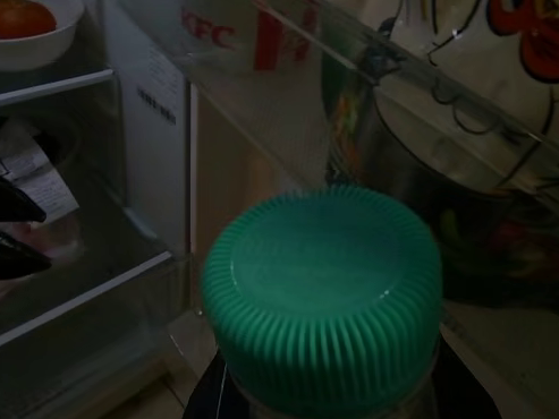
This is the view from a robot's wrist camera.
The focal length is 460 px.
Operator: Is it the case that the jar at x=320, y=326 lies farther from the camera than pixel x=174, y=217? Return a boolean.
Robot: False
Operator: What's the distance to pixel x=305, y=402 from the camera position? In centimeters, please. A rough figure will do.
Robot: 6 centimeters.
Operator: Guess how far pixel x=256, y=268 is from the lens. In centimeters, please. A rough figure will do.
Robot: 6 centimeters.
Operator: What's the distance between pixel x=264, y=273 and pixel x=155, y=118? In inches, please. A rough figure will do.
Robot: 17 inches.
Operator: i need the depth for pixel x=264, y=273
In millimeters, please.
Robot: 63 millimeters.
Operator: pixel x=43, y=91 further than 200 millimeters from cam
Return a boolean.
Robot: True
